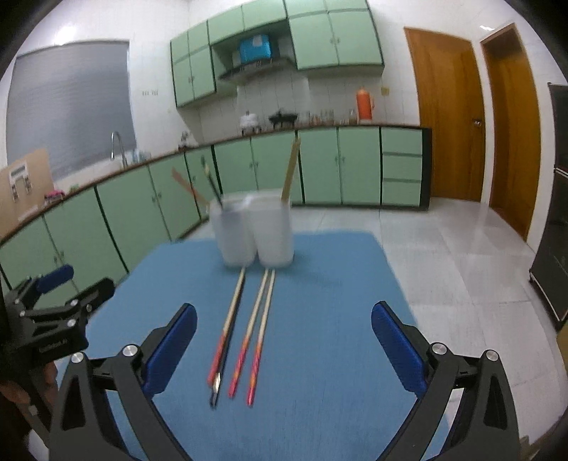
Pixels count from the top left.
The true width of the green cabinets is 33.9 cm.
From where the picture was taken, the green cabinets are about 186.1 cm away.
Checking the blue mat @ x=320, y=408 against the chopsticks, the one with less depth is the blue mat.
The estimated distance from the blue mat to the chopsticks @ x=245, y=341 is 12.7 cm.
